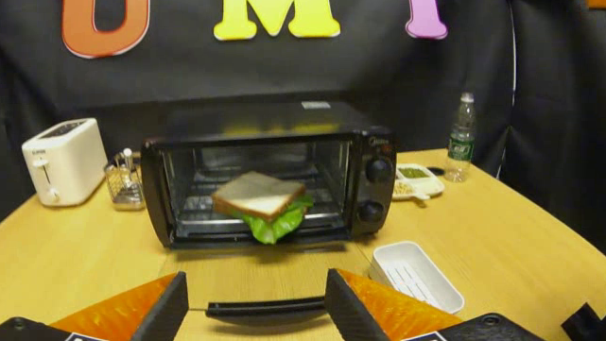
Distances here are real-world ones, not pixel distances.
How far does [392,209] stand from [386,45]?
0.498m

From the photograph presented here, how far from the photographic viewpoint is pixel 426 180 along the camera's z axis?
582mm

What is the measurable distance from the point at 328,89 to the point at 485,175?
0.461 metres

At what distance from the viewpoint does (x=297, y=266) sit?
38.6 centimetres

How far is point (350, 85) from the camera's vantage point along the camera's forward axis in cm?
74.0

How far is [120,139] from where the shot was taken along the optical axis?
65.9cm

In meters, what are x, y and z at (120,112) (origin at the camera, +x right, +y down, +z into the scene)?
(-0.450, -0.159, 0.637)

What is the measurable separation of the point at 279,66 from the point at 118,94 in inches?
16.20

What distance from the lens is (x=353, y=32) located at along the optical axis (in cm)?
69.3

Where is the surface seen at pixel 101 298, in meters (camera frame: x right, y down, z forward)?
(-0.240, 0.190, 0.281)

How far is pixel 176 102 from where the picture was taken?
0.661 metres

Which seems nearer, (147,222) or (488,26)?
(147,222)

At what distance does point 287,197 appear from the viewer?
0.396 meters

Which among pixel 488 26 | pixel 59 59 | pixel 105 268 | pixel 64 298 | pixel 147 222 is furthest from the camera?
pixel 488 26

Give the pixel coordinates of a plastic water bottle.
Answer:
(461, 138)

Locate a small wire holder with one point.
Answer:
[123,181]

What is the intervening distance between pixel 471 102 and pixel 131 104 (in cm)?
77.1

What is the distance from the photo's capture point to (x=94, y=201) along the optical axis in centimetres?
49.1

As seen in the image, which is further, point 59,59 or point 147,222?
point 59,59
